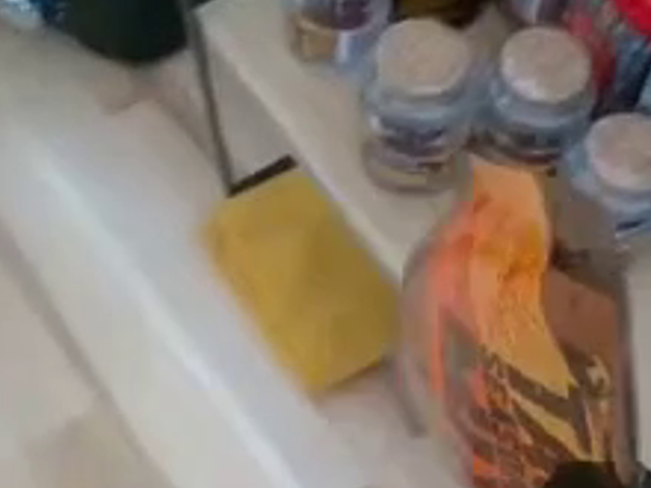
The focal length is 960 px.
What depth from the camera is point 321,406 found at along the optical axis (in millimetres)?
484

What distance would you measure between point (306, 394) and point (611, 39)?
24.2cm

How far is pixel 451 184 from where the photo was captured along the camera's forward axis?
36.2cm

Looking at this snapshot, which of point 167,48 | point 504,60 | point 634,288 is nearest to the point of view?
point 504,60

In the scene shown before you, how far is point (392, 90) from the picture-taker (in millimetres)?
321

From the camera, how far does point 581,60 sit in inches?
12.66

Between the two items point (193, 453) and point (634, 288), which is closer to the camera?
point (634, 288)

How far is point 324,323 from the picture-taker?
495 millimetres

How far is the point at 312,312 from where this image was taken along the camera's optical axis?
49.8 centimetres

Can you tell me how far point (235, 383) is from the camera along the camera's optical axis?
0.492 metres

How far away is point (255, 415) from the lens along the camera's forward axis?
1.586 feet

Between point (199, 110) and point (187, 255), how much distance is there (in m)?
0.089

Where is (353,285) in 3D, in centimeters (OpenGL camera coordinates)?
(1.6, -2.2, -50.5)

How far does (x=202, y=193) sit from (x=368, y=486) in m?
0.183

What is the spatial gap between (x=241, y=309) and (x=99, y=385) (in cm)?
7.8

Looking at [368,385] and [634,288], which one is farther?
[368,385]

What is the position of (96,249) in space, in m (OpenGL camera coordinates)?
(-0.114, -0.005, -0.528)
